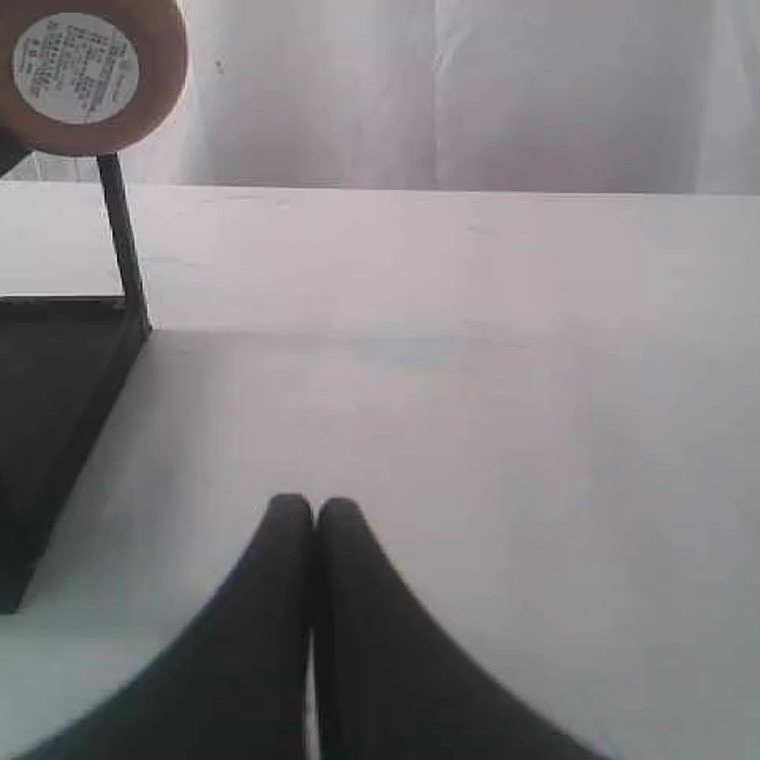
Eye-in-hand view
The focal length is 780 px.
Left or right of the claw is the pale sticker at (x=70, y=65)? left
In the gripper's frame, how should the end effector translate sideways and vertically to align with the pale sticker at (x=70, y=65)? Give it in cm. 8.6 to the left and 6.8 up
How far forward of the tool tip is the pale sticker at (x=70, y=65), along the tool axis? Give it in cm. 20.4
